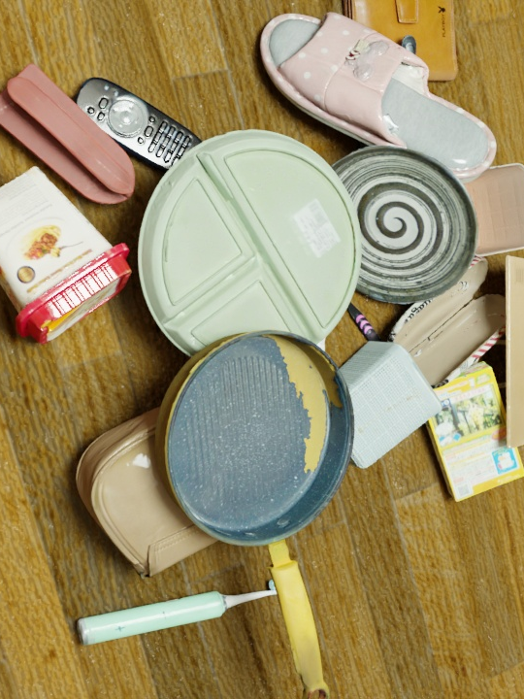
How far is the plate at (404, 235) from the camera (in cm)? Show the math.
Edge pixels: (402, 148), (402, 304)
Real size across the view ≈ 16.2 cm
Size in the image = 304 - 148 = 156 px
Focal length ≈ 890 px
Distance = focal length · real size / size in the image = 890 · 16.2 / 156 = 92.4 cm
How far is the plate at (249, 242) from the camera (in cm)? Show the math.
Edge pixels: (246, 130), (246, 332)
Real size across the view ≈ 19.0 cm
Size in the image = 332 - 130 = 202 px
Distance = focal length · real size / size in the image = 890 · 19.0 / 202 = 83.7 cm
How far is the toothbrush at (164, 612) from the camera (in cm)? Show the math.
Edge pixels: (77, 632), (276, 592)
Real size across the view ≈ 20.5 cm
Size in the image = √((276 - 77)² + (632 - 592)²) = 203 px
Distance = focal length · real size / size in the image = 890 · 20.5 / 203 = 89.9 cm
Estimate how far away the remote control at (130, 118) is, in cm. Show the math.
Edge pixels: (79, 89), (182, 155)
Real size across the view ≈ 12.0 cm
Size in the image = √((182 - 79)² + (155 - 89)²) = 122 px
Distance = focal length · real size / size in the image = 890 · 12.0 / 122 = 87.5 cm
